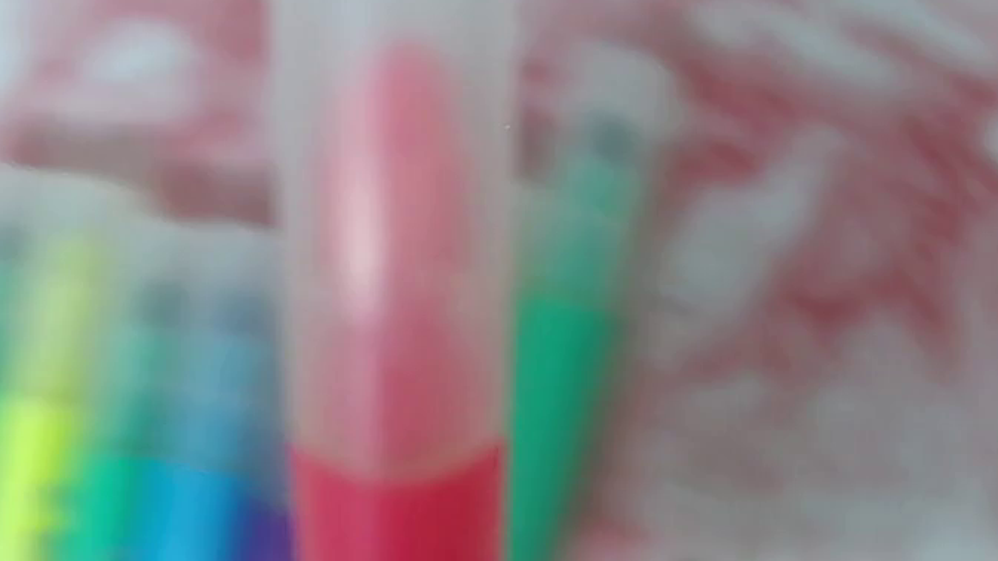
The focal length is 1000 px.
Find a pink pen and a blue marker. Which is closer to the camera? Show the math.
Pink pen: at (378, 459), depth ≈ 6.2 cm
Blue marker: at (195, 486), depth ≈ 14.3 cm
Depths: 6.2 < 14.3
Closer to the camera: pink pen
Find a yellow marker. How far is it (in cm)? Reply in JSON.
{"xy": [30, 454], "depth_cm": 14.9}
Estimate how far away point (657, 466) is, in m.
0.143
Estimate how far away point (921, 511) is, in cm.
13.6
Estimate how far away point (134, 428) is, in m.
0.145
